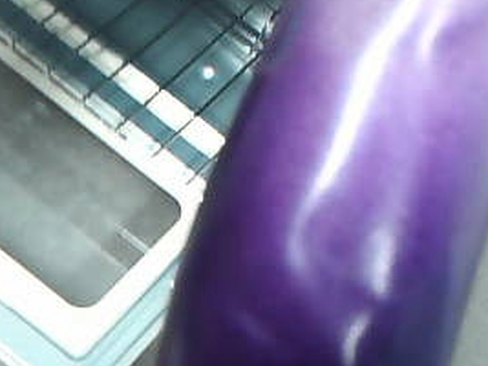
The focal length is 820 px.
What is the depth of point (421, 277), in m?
0.087
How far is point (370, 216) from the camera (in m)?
0.084
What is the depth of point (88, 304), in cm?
45.3
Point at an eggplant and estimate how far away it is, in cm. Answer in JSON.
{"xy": [339, 308], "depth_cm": 8.4}
